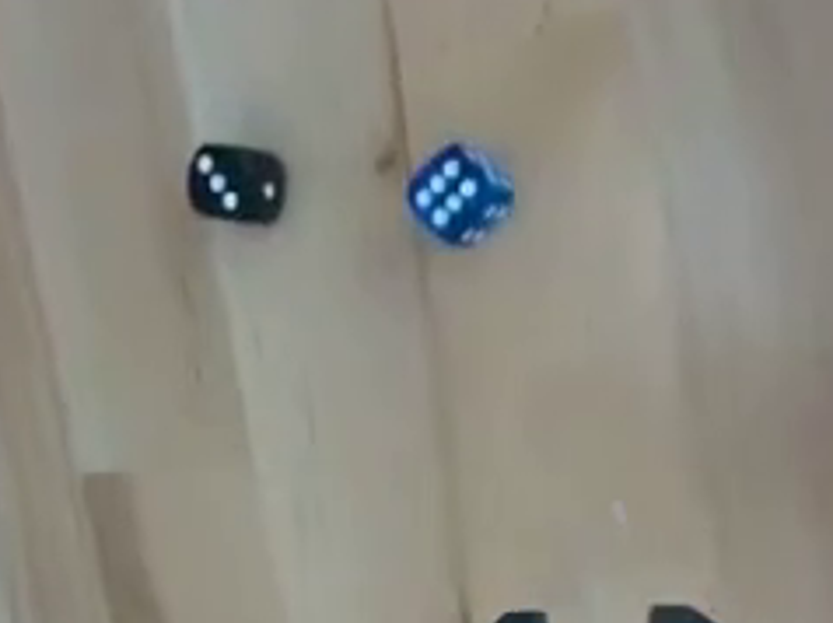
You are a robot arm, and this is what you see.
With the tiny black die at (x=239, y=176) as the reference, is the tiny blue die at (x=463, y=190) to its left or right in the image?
right
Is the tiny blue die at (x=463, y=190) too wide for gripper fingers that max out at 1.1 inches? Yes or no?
No
